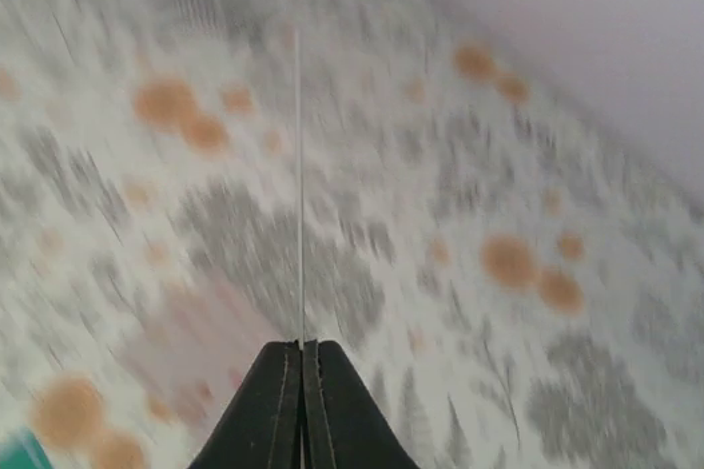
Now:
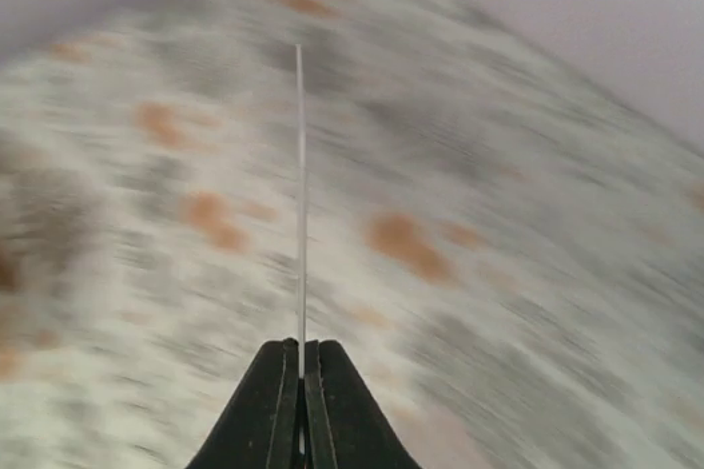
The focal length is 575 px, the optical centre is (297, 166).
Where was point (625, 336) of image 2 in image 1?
[389, 191]
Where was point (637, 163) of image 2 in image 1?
[406, 27]
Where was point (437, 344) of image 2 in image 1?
[212, 214]
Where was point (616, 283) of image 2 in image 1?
[383, 143]
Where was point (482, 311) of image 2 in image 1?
[258, 178]
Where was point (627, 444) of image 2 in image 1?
[386, 287]
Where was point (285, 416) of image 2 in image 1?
on the gripper
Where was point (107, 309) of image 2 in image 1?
out of view
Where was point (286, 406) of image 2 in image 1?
on the gripper
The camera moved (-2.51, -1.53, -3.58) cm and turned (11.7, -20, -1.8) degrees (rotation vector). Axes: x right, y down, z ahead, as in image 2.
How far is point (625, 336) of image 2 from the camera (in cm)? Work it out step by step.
Same point in image 1: (389, 191)
Lens distortion: small
Without the rotation = (389, 191) rotated by (-11.7, 20, 1.8) degrees = (622, 331)
Parallax in y = 331 − 336 = -5 px, too small to triangulate
Estimated depth ≈ 40.3 cm
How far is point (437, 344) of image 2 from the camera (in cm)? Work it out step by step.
Same point in image 1: (212, 214)
Lens distortion: small
Without the rotation = (212, 214) rotated by (-11.7, 20, 1.8) degrees = (413, 339)
Parallax in x = 413 − 437 = -24 px
Pixels from centre = 413 − 297 = 116 px
Depth = (focal length × move right − pixels from centre × move ahead) / parallax = (575 × (-2.51) − 116 × (-3.58)) / (-24) = (-1443.25 − (-415.28)) / (-24) = -1027.97 / (-24) = 42.8 cm
